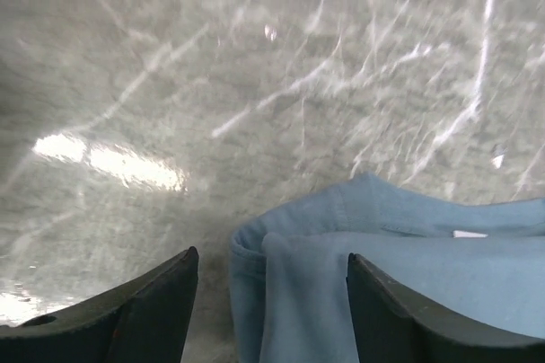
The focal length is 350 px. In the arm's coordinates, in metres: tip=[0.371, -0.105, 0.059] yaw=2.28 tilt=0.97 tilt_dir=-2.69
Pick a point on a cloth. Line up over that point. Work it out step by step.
Cloth: at (507, 278)
Going straight down, the gripper lands at: (261, 256)
Offset right in the picture ≈ 0.144 m
Offset up in the picture ≈ -0.014 m
Picture right, in the arm's axes = (cos(yaw), sin(yaw)) = (cos(2.28), sin(2.28)) = (-0.651, 0.759)
Picture up, in the arm's axes = (-sin(yaw), cos(yaw)) = (-0.759, -0.651)
Move = offset right * picture right + offset up * picture up = 0.144 * (-0.651, 0.759) + (-0.014) * (-0.759, -0.651) = (-0.083, 0.118) m
Target = tip + move = (0.371, -0.105) + (-0.083, 0.118) = (0.288, 0.013) m
Distance to move = sqrt((-0.083)^2 + 0.118^2) = 0.144 m
Lined up to begin with (within 0.02 m)? 0.144 >= 0.02, so no
